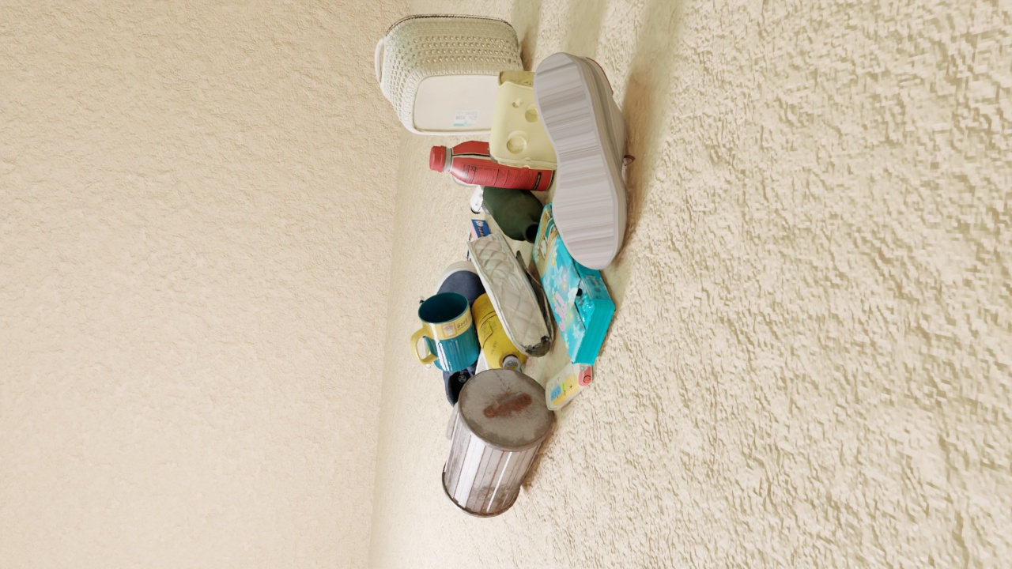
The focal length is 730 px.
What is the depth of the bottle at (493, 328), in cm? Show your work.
Opposite edges: (476, 299), (521, 370)
True size ≈ 13.3 cm
Size in pixels = √((521 − 476)² + (370 − 299)²) = 84 px
Distance = focal length × true size ÷ size in pixels = 730 × 13.3 ÷ 84 = 115.6 cm
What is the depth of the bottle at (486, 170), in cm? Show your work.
Opposite edges: (429, 161), (554, 171)
True size ≈ 18.1 cm
Size in pixels = √((554 − 429)² + (171 − 161)²) = 125 px
Distance = focal length × true size ÷ size in pixels = 730 × 18.1 ÷ 125 = 105.7 cm
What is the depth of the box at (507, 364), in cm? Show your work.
Opposite edges: (445, 433), (521, 360)
True size ≈ 16.7 cm
Size in pixels = √((521 − 445)² + (433 − 360)²) = 105 px
Distance = focal length × true size ÷ size in pixels = 730 × 16.7 ÷ 105 = 116.1 cm
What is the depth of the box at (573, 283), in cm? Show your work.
Opposite edges: (544, 207), (599, 352)
True size ≈ 19.3 cm
Size in pixels = √((599 − 544)² + (352 − 207)²) = 155 px
Distance = focal length × true size ÷ size in pixels = 730 × 19.3 ÷ 155 = 90.9 cm
